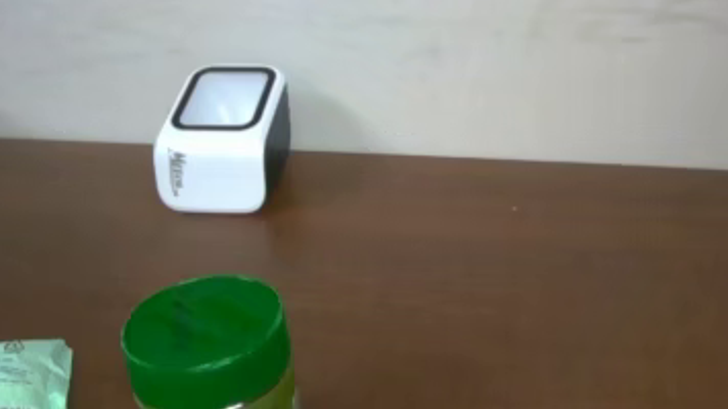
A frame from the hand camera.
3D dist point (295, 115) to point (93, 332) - 30.6 cm
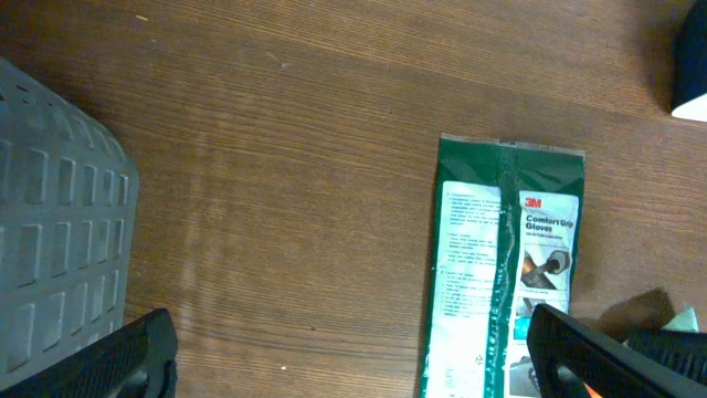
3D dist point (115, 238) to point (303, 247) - 14.4 cm
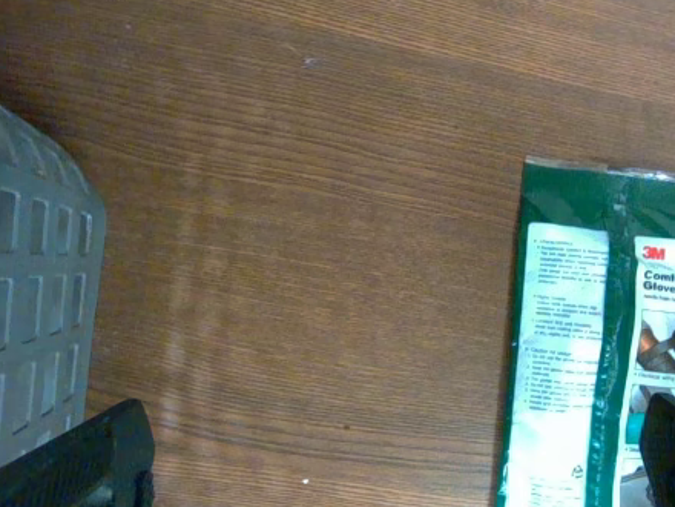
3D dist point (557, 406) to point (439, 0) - 27.5 cm
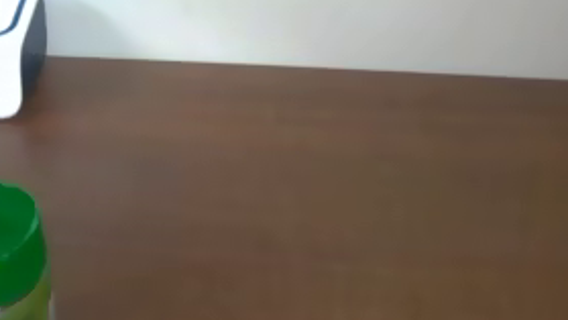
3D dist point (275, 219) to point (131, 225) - 9.1 cm
